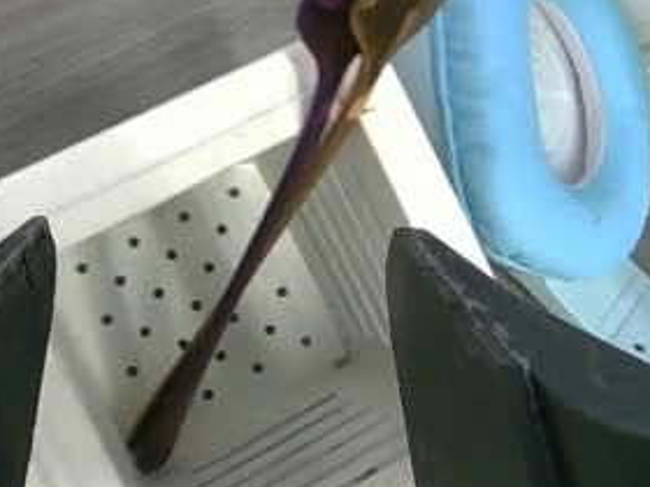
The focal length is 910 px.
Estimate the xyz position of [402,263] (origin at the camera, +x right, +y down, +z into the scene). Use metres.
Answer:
(0.012, 0.003, 0.141)

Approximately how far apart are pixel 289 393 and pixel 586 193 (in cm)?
11.0

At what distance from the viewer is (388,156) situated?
0.187 m

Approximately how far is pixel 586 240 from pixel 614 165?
0.034 m

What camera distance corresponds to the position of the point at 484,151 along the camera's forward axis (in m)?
0.256

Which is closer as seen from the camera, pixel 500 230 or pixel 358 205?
pixel 358 205

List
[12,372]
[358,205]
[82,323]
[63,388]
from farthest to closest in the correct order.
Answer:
[82,323]
[358,205]
[63,388]
[12,372]

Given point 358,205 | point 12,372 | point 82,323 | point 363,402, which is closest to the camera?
point 12,372

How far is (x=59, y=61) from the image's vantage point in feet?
0.960

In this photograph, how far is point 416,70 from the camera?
27.1 centimetres

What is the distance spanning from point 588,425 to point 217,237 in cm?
21.8

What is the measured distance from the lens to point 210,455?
0.865ft

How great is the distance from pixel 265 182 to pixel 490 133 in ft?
0.233

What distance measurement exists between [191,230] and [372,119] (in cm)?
11.1

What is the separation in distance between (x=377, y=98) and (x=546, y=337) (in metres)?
0.095

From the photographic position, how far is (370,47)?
17.1cm

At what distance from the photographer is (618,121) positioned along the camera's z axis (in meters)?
0.301

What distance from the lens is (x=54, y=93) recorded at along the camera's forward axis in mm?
292

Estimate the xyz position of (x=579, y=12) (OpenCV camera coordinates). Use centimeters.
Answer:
(8.1, -7.4, 29.0)

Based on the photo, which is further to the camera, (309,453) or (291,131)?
(309,453)

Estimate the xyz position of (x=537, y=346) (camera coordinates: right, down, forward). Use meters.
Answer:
(0.022, 0.010, 0.099)

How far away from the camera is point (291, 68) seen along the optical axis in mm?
182
